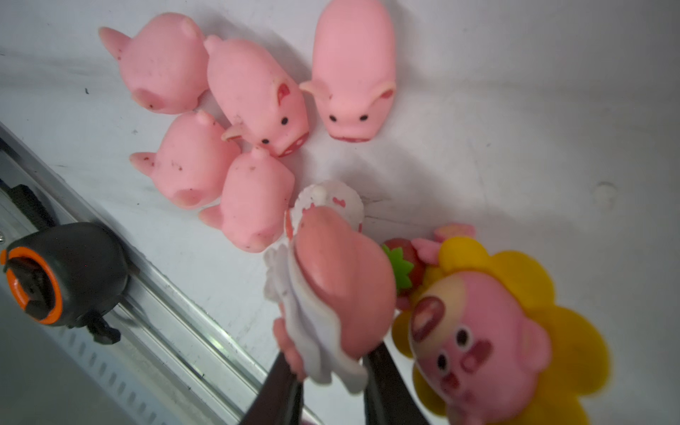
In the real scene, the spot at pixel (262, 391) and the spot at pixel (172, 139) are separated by 0.098 m, point to point.
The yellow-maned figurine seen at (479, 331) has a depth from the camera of 0.069 m.
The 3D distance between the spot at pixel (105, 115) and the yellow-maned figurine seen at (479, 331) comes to 0.211 m.
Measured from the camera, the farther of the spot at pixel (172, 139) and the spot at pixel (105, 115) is the spot at pixel (105, 115).
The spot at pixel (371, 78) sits 0.084 m from the camera.
